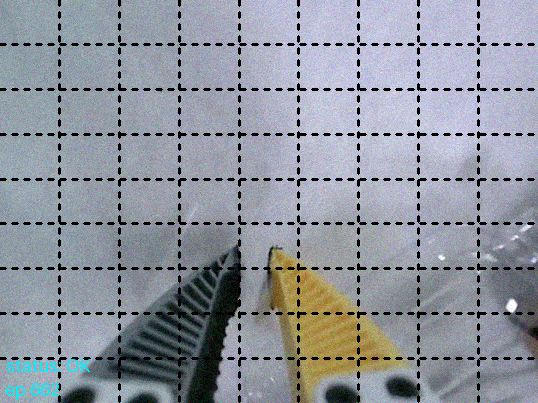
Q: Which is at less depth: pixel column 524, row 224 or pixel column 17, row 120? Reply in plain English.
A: That would be pixel column 17, row 120.
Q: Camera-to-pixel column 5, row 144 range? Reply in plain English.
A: Approximately 12.1 centimetres.
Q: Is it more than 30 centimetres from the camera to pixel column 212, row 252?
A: Nope
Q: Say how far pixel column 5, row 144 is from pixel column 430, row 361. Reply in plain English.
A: roughly 17.0 centimetres
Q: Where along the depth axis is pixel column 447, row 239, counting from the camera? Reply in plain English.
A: 14.0 centimetres, roughly.
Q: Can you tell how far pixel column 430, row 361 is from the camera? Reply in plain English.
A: The camera is 15.0 centimetres from pixel column 430, row 361.
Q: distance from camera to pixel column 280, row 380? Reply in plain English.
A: Depth: 14.6 centimetres.
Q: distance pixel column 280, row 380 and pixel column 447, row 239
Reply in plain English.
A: 8.2 centimetres
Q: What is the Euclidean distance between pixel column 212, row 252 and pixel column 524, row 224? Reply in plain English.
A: About 11.5 centimetres.
